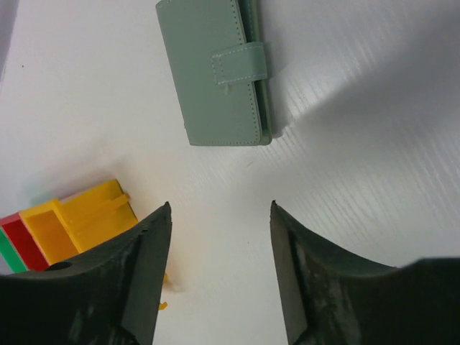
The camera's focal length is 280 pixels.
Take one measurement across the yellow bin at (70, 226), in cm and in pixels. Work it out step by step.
Physical size: about 13.2 cm
Edge pixels: (33, 239), (128, 203)
Size in the image = sqrt((128 - 33)^2 + (239 - 203)^2) = 102 px
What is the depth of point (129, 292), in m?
0.090
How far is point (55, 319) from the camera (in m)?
0.056
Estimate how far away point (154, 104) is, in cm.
25.8
